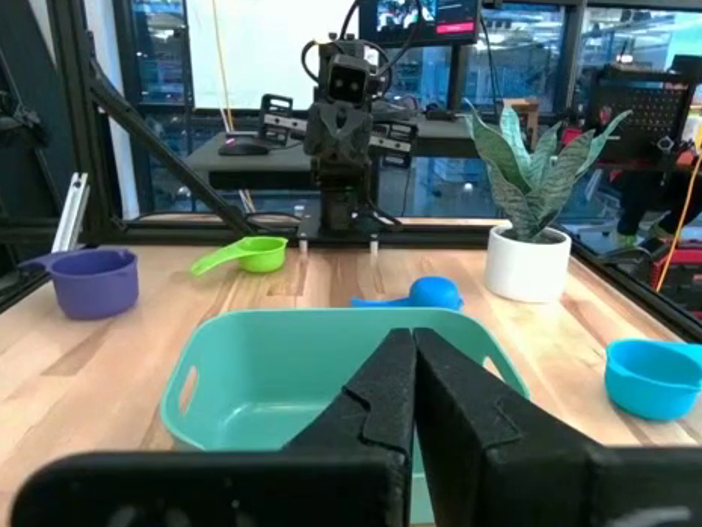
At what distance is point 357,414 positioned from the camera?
6.6cm

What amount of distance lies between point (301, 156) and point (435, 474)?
1140 mm

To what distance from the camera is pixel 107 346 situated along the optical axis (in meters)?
0.47

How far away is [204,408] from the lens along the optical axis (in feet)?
1.08

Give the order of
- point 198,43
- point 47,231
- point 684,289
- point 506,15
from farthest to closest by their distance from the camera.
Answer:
1. point 506,15
2. point 198,43
3. point 684,289
4. point 47,231

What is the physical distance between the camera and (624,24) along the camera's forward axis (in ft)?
10.82

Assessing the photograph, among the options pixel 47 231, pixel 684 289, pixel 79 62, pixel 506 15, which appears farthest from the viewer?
pixel 506 15

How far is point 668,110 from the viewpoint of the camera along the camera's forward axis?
2.10 m

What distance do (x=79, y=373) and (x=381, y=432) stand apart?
44.5 centimetres

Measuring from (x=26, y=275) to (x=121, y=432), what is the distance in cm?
40.1

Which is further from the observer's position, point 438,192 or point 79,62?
point 438,192

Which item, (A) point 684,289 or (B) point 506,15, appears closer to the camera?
(A) point 684,289

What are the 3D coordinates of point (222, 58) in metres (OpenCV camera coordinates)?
(-0.785, -1.259, 3.025)

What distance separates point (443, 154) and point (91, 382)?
904mm

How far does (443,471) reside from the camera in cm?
7.8

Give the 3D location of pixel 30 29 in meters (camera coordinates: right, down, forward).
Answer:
(-1.651, -1.208, 2.570)

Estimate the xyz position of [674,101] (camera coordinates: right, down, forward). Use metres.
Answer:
(1.411, -0.706, 2.068)

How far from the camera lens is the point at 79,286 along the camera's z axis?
505 millimetres

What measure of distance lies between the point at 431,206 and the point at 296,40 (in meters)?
1.33

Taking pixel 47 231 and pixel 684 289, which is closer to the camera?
pixel 47 231

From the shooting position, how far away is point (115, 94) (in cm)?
67.5

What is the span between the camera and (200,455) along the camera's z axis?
3.6cm

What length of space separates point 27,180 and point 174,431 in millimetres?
2909
